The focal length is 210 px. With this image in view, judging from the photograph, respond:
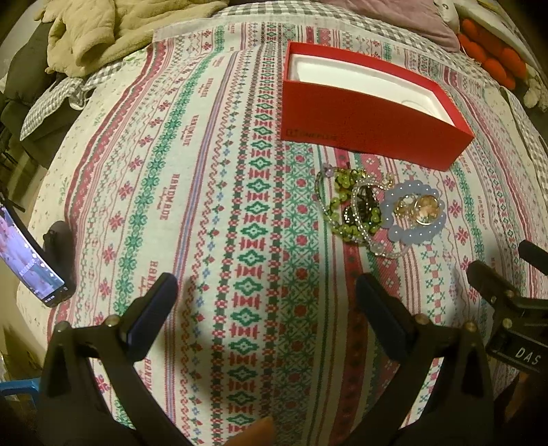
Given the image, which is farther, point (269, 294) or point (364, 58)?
point (364, 58)

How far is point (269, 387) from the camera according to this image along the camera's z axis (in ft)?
0.306

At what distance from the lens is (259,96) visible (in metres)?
0.191

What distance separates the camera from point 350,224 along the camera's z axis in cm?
13.1

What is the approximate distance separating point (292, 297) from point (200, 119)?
172mm

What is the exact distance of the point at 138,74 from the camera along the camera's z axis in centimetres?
27.7

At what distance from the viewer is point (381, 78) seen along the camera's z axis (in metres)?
0.159

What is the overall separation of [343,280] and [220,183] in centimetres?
10.9

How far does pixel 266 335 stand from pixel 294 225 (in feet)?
0.232

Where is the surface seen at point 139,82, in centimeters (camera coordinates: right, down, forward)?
(-21.8, -23.0, 26.2)

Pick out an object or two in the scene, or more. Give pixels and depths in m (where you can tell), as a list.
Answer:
- phone (24, 254)
- green bead bracelet (342, 202)
- clear bead strand (380, 247)
- pale blue bead bracelet (400, 236)
- open red box (360, 116): 0.132 m

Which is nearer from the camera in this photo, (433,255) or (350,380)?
(350,380)

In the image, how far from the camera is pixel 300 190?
0.149m

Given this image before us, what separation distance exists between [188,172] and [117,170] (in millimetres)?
87

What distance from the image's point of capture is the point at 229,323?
0.353 feet

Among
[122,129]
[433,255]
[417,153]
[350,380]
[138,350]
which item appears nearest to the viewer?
[138,350]

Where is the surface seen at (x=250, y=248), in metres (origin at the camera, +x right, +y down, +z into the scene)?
(-0.009, 0.020, 0.130)

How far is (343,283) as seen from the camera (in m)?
0.120
